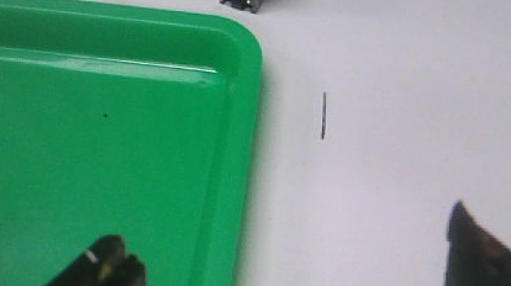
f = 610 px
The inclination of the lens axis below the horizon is 56°.
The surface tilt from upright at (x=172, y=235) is 90°.
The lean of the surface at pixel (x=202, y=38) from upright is 17°.
